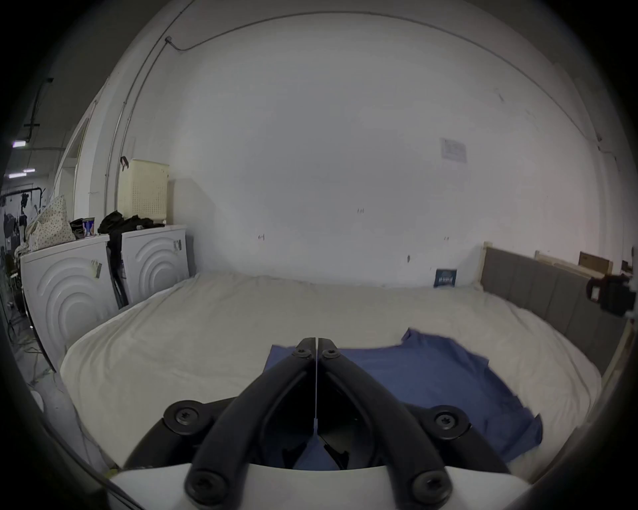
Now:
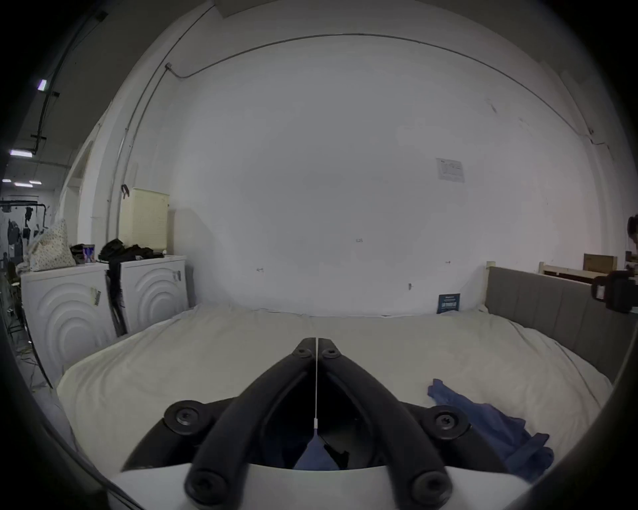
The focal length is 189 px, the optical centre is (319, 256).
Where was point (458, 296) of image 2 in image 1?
[454, 272]
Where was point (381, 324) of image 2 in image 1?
[380, 292]
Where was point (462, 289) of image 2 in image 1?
[459, 265]
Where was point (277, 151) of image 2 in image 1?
[282, 120]
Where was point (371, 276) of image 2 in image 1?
[371, 245]
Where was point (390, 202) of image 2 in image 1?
[393, 175]
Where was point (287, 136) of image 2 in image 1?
[292, 105]
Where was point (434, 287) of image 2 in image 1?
[432, 260]
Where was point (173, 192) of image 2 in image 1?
[173, 162]
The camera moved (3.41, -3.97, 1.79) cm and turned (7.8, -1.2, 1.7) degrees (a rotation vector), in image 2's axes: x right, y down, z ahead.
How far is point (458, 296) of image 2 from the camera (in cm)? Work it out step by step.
In image 1: (454, 272)
Lens distortion: too large to triangulate
Depth ≈ 105.5 cm
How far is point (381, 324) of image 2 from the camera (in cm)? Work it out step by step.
In image 1: (380, 292)
Lens distortion: small
With the camera's turn undone = (380, 292) rotated by (-7.8, 1.2, -1.7) degrees = (388, 318)
Parallax in x = 388 − 381 = 7 px, too small to triangulate
Depth ≈ 95.0 cm
